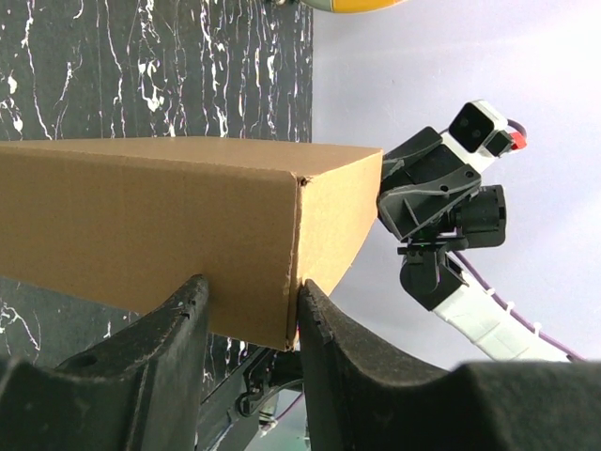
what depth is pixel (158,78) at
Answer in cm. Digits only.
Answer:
34.5
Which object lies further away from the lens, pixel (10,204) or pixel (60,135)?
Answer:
pixel (60,135)
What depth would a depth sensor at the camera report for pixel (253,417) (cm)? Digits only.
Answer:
59.3
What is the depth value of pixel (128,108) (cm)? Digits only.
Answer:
30.9
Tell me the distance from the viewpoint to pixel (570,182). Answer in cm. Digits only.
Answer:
77.1
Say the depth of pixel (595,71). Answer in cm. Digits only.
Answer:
74.1
